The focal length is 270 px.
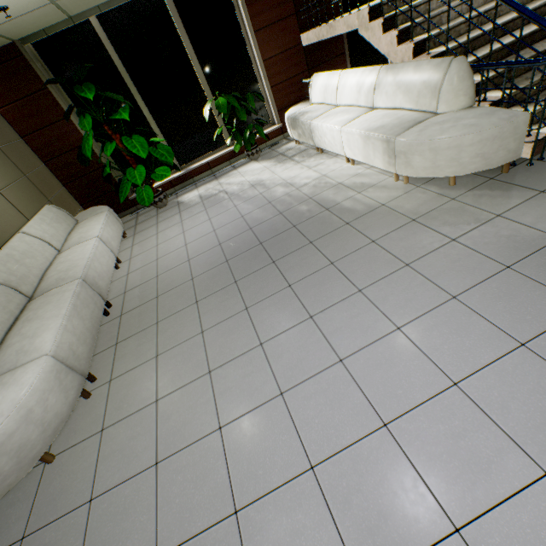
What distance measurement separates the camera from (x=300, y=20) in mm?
5746

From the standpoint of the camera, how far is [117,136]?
5191 mm

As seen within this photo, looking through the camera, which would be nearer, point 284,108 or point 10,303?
point 10,303

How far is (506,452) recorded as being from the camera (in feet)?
4.51

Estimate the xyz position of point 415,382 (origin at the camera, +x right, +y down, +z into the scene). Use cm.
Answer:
(91, 70, 175)

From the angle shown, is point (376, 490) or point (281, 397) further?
point (281, 397)

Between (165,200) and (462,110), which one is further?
(165,200)

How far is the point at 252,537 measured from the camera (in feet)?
4.80

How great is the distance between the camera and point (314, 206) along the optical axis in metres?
3.84

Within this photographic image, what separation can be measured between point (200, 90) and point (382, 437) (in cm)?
694

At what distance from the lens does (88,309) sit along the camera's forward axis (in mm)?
3107

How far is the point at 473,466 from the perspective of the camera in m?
1.38

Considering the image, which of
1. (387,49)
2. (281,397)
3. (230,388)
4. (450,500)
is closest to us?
(450,500)

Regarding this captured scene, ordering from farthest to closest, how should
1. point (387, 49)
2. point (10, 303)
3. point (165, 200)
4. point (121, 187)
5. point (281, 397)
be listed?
point (165, 200), point (121, 187), point (387, 49), point (10, 303), point (281, 397)

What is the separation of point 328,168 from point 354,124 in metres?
0.82

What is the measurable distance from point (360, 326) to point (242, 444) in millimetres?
1212

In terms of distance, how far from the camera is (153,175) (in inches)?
207

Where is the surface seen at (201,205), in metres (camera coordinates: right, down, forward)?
(-1.40, -1.34, 5.38)

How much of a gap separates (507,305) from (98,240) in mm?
4934

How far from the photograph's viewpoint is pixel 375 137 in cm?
347

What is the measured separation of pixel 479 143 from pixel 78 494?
4.55 m

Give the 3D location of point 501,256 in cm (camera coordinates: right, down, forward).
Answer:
(186, -14, 222)

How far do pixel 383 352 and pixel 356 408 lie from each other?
45 centimetres
